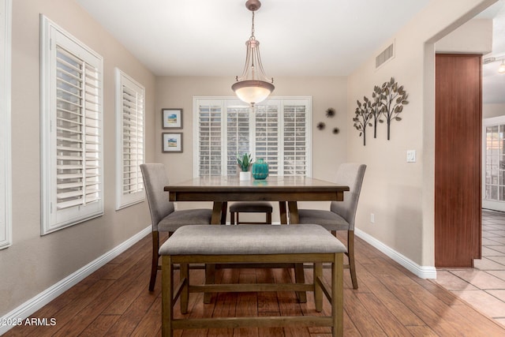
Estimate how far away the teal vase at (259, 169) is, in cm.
224.0
